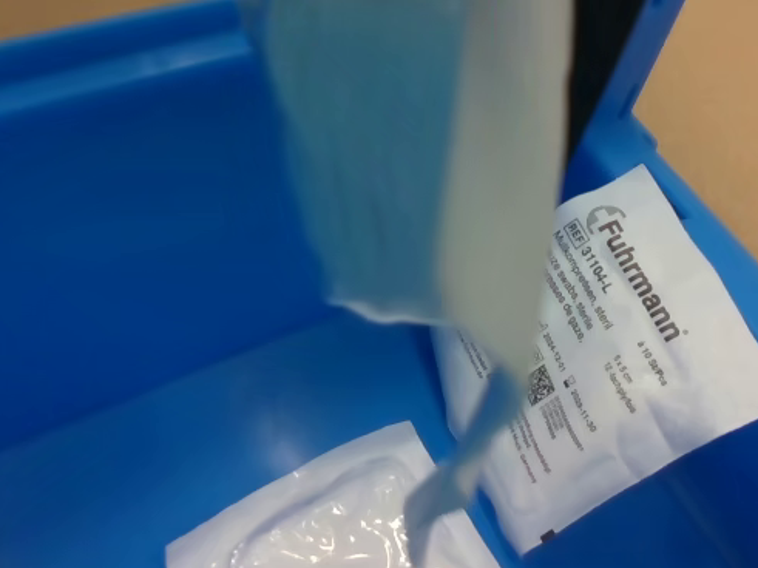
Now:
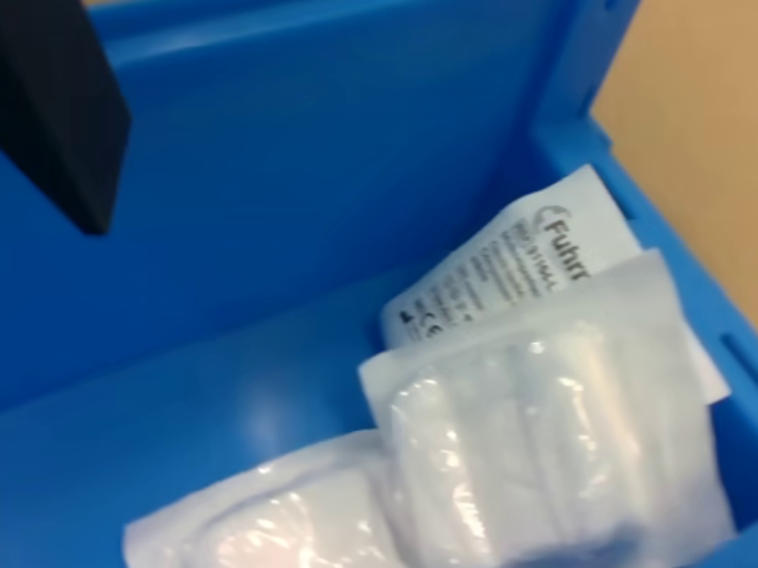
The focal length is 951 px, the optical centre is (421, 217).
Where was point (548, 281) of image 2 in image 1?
[604, 282]
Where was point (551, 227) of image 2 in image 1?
[606, 227]
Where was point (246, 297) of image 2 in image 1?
[286, 308]
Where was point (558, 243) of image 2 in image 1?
[612, 243]
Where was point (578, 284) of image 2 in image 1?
[636, 287]
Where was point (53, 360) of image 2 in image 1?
[91, 378]
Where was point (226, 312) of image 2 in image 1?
[265, 324]
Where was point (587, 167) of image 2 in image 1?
[639, 168]
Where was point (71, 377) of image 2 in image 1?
[108, 395]
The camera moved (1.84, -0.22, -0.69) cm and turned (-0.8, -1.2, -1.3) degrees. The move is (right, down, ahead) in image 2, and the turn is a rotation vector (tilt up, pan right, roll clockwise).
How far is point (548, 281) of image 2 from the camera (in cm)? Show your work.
In image 1: (604, 282)
Lens distortion: small
Corrected for the turn = (604, 282) rotated by (0.8, 1.2, 1.3) degrees = (623, 273)
Shift in x = 623 - 548 = 75 px
Pixels from centre = 623 - 421 = 202 px
Depth = (focal length * move right - pixels from centre * move ahead) / shift = (951 * 1.84 - 202 * (-0.69)) / 75 = (1749.84 - (-139.38)) / 75 = 1889.22 / 75 = 25.2 cm
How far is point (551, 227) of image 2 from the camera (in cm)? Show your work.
In image 1: (606, 227)
Lens distortion: small
Corrected for the turn = (606, 227) rotated by (0.8, 1.2, 1.3) degrees = (627, 218)
Shift in x = 627 - 551 = 76 px
Pixels from centre = 627 - 421 = 206 px
Depth = (focal length * move right - pixels from centre * move ahead) / shift = (951 * 1.84 - 206 * (-0.69)) / 76 = (1749.84 - (-142.14)) / 76 = 1891.98 / 76 = 24.9 cm
